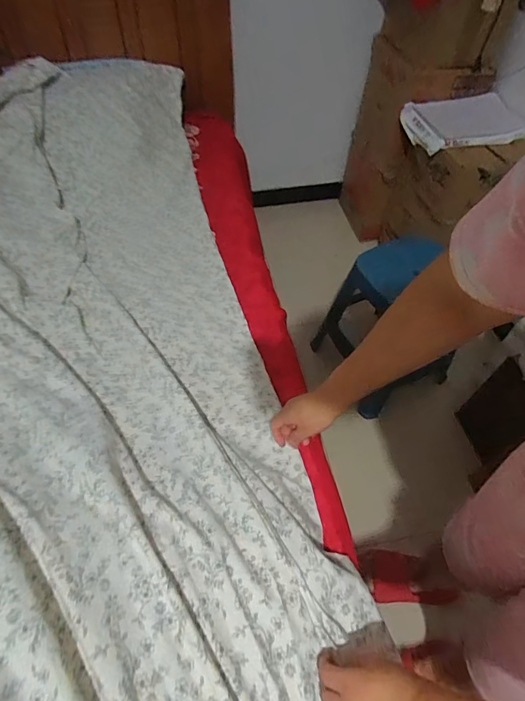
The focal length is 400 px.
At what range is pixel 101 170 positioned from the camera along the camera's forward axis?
45.24 inches

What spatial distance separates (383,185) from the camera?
147.1 cm

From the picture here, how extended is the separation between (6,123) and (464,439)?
5.345ft

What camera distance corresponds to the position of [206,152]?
4.449ft

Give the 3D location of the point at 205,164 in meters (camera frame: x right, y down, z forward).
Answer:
(-0.204, -0.658, 1.362)

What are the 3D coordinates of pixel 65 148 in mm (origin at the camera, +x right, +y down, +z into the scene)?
(-594, -608, 1132)

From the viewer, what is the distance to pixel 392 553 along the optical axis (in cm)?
114.9

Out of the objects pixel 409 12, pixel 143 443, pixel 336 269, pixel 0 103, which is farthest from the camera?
pixel 336 269

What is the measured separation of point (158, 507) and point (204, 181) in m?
1.129

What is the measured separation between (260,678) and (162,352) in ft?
1.991

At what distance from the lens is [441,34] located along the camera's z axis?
1.175 meters

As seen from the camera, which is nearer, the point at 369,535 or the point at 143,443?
the point at 143,443

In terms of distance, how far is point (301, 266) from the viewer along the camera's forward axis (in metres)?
2.189

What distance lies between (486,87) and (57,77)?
4.487ft

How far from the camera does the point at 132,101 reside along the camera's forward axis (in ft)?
3.972

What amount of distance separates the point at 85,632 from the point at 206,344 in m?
0.566

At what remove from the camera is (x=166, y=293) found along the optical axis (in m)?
0.996

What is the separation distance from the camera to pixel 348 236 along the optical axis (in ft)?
7.026

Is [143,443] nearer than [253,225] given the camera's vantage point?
Yes

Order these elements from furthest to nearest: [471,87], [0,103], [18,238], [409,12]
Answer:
[471,87] > [409,12] > [0,103] > [18,238]

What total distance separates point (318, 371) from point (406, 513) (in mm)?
547

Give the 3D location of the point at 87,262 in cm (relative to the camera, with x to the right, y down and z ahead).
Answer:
(-46.2, -23.4, 101.2)
